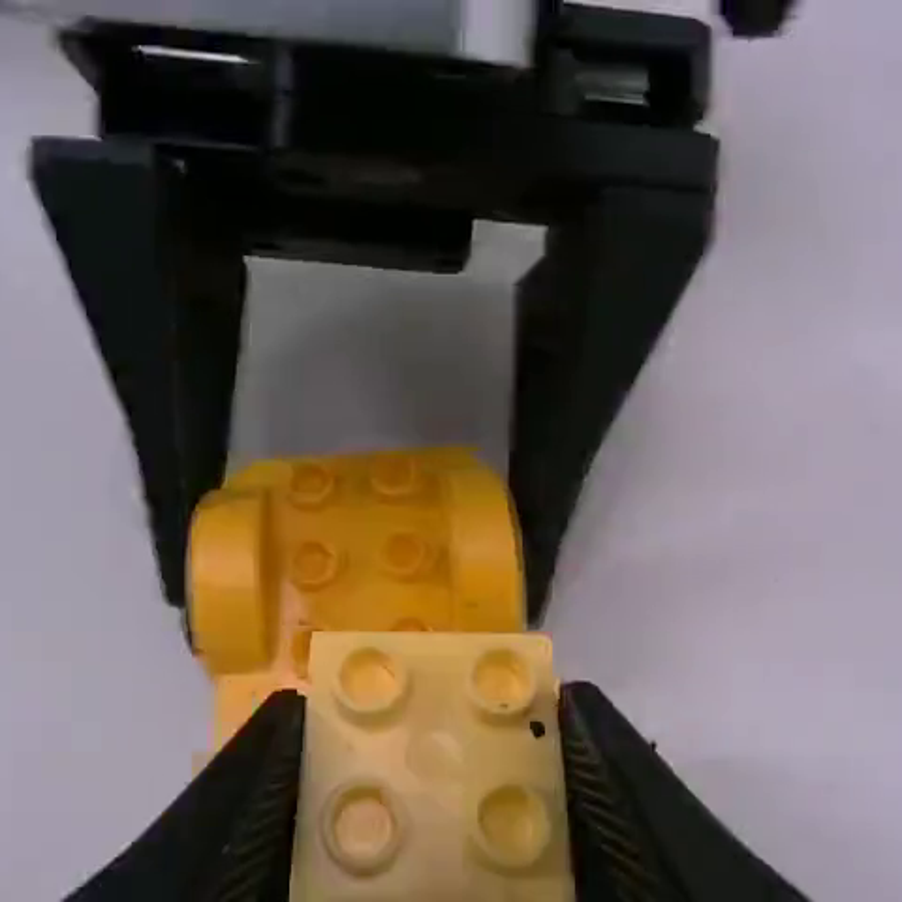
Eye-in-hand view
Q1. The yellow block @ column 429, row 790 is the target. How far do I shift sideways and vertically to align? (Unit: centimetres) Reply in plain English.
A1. 0.1 cm left and 0.2 cm down, then it's aligned.

